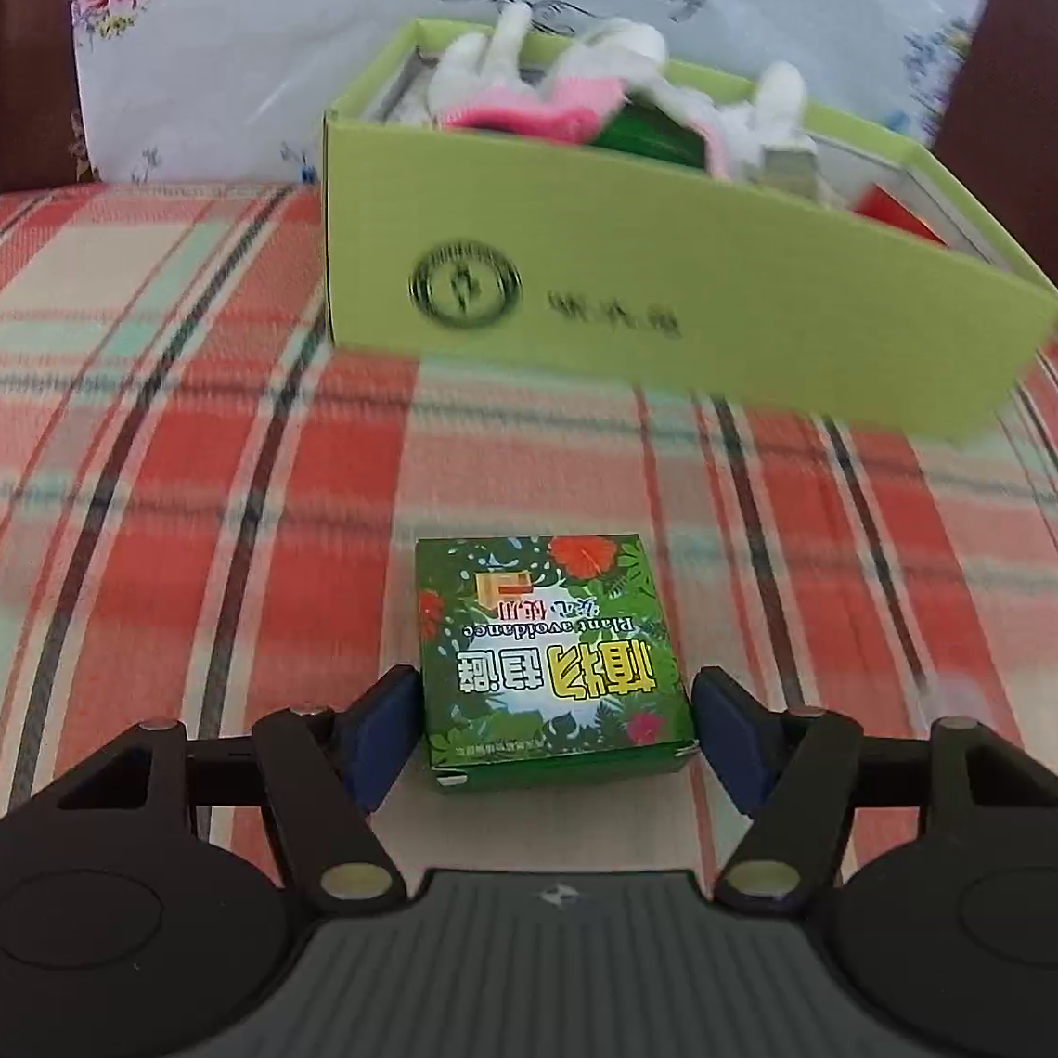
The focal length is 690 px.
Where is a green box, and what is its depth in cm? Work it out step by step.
Pixel: (548, 661)
Edge pixels: (421, 666), (671, 647)
Size in pixels = √((671 − 421)² + (666 − 647)²) = 251 px
Actual size ≈ 5.4 cm
Distance = focal length × actual size / size in pixels = 690 × 5.4 / 251 = 14.8 cm
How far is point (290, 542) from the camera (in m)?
0.18
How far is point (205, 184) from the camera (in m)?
0.30
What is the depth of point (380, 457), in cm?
20.5
